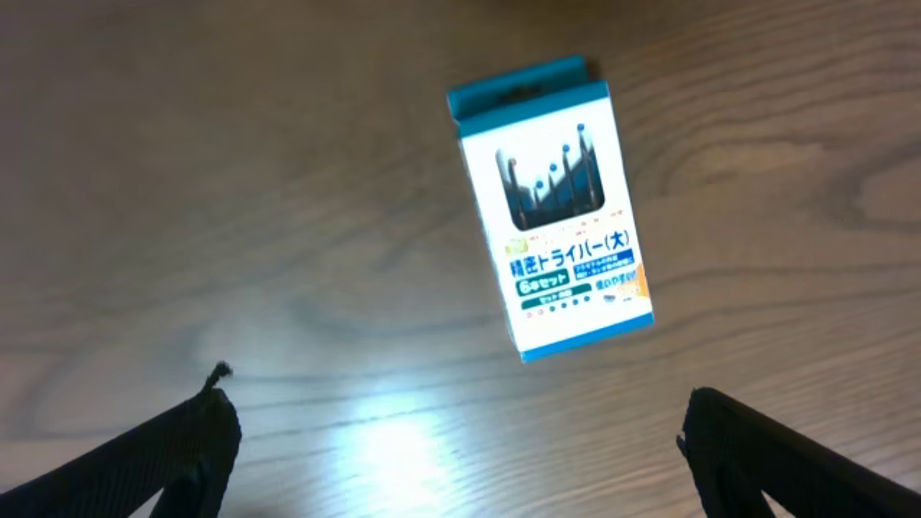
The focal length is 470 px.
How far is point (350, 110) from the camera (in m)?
0.24
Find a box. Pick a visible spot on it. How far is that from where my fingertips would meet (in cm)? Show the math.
Where the fingertips would meet: pixel (455, 428), depth ~ 9.5 cm
Box: pixel (533, 114), depth ~ 22.8 cm
Ahead = object depth - fingertip depth = 22.8 - 9.5 = 13.3 cm
Right of the fingertips ~ 3.8 cm
Down from the fingertips ~ -10.4 cm
Total distance = sqrt(ahead**2 + right**2 + down**2) = sqrt(13.3**2 + 3.8**2 + (-10.4)**2) = 17.3 cm
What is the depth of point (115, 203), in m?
0.24
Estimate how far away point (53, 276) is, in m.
0.25
